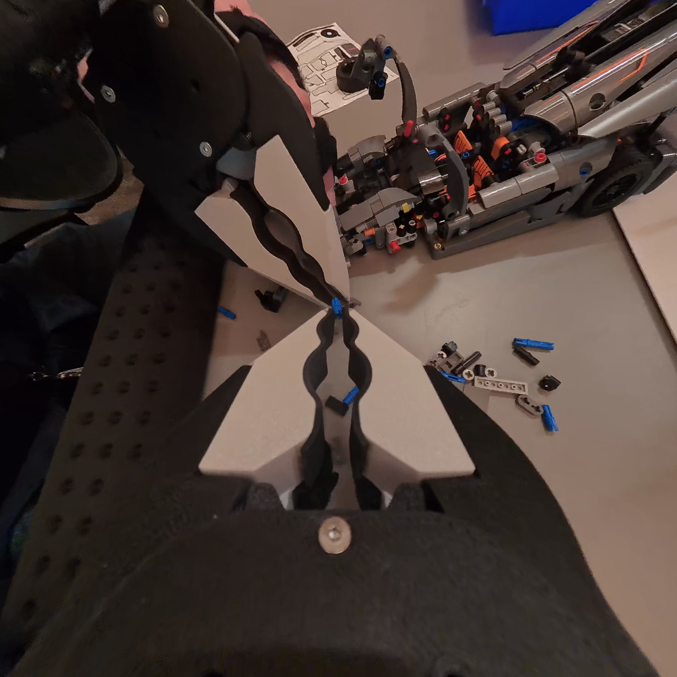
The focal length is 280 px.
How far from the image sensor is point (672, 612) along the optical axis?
0.140 meters

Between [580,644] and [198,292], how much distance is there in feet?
0.855

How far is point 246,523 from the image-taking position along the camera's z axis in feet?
0.166

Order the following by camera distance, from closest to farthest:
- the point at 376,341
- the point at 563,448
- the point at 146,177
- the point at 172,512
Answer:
the point at 172,512 → the point at 376,341 → the point at 146,177 → the point at 563,448

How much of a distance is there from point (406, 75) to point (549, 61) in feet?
0.305

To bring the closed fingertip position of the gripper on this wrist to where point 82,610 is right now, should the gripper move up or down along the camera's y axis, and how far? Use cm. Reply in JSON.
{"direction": "down", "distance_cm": 5.7}

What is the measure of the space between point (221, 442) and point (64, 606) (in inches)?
1.31

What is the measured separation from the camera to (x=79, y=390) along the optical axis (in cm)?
21.4

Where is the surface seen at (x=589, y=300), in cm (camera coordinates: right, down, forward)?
(17.9, -2.7, 20.3)

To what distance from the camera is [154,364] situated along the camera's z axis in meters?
0.212

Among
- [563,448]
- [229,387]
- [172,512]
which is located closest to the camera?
[172,512]

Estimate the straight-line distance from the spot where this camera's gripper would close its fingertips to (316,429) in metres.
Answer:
0.088

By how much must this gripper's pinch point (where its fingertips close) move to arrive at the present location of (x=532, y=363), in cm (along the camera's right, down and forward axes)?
(12.9, 3.1, 3.7)

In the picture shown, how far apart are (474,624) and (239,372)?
0.250 ft

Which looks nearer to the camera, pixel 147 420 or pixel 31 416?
pixel 147 420

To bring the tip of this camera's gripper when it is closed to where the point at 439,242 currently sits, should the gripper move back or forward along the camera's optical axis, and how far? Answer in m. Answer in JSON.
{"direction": "forward", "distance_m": 0.072}

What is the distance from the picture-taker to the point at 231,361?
227mm

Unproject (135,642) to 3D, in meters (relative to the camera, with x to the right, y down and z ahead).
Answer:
(-0.027, 0.041, 0.038)

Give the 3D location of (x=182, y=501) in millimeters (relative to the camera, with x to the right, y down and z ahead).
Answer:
(-31, 33, 57)

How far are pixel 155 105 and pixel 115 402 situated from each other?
0.187 meters

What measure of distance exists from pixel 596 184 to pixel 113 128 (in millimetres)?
293

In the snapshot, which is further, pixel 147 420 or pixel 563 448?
pixel 147 420

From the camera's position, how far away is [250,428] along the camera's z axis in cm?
7.3

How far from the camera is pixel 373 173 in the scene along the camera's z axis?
0.235m

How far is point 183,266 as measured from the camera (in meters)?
0.244

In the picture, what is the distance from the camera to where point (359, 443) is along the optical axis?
0.235 ft

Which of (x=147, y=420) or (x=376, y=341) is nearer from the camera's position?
(x=376, y=341)
